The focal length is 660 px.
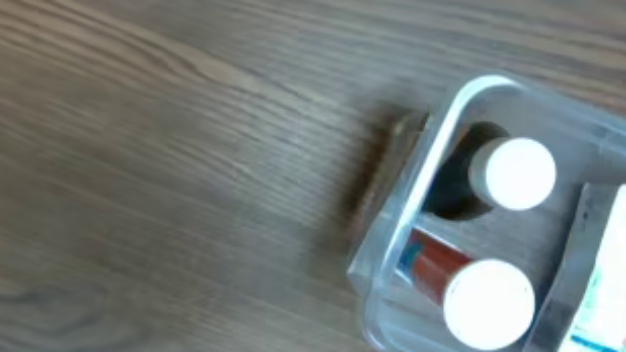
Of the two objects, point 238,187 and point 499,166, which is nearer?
point 499,166

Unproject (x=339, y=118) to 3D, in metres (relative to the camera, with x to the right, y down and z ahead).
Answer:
(0.014, -0.033, 0.384)

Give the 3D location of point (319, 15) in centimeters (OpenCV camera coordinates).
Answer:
(0.2, -9.0, 37.9)

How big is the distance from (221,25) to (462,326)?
0.212 m

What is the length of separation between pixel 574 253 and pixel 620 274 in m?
0.027

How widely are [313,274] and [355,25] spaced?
0.145 metres

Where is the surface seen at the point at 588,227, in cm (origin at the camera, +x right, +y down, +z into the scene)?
(15.0, 2.9, 38.0)

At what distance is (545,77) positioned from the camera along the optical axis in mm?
403

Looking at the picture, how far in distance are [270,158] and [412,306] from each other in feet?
0.379

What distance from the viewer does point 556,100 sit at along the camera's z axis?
0.989ft

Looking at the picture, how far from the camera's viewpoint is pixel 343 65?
0.383 m

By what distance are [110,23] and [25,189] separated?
10.5cm

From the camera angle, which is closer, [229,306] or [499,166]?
[499,166]

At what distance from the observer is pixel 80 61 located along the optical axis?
0.358 metres

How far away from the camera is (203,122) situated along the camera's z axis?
37.1cm

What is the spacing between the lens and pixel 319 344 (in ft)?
1.274

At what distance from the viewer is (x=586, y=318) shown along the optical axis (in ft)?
1.188

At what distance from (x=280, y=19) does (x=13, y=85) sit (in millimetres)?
154

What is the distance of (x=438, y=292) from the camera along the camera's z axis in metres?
0.263

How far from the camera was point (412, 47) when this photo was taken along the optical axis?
1.276ft
